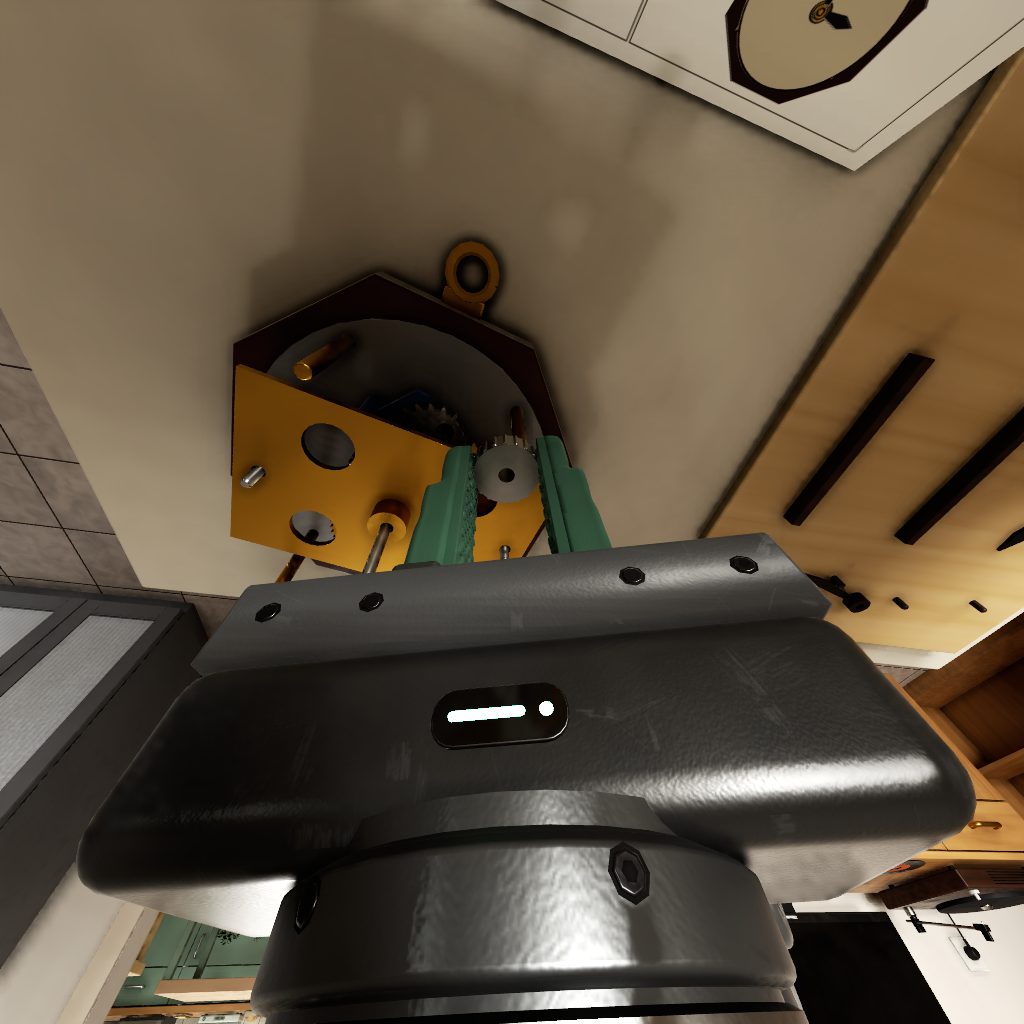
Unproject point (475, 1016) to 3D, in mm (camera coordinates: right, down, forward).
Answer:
(-3, 38, 28)

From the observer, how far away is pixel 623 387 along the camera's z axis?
0.25 m

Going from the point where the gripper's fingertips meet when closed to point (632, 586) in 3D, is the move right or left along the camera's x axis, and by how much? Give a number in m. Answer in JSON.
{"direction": "right", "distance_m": 0.025}

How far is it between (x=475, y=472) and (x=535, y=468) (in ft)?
0.08

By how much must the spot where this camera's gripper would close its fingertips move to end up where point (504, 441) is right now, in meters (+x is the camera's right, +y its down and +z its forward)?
(0.000, -0.006, -0.016)

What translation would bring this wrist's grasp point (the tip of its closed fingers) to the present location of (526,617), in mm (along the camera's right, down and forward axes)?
(5, 40, -96)

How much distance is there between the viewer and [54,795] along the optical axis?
1045mm

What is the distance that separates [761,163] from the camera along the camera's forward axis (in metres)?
0.19

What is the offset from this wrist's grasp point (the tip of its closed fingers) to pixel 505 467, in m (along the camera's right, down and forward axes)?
(0.000, 0.004, -0.011)

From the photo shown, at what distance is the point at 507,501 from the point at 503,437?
2.8 centimetres

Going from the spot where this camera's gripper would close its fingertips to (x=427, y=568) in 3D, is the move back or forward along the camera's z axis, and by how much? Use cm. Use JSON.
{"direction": "back", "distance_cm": 8.3}

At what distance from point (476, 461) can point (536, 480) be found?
0.03 meters

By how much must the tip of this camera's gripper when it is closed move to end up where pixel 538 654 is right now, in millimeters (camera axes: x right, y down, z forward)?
(7, 44, -103)

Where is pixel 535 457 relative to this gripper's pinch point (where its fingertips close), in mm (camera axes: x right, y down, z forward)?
(12, 0, -10)

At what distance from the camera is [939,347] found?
0.774ft

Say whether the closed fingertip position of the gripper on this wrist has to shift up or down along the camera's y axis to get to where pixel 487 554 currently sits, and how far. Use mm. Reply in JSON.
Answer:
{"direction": "down", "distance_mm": 50}

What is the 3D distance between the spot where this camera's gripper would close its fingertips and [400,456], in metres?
0.07

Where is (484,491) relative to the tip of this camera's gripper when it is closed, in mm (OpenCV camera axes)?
(-9, 13, -5)

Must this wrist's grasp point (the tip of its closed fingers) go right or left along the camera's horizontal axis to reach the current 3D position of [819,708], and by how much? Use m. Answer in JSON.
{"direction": "right", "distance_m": 0.042}

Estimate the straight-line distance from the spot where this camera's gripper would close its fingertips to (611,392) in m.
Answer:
0.13
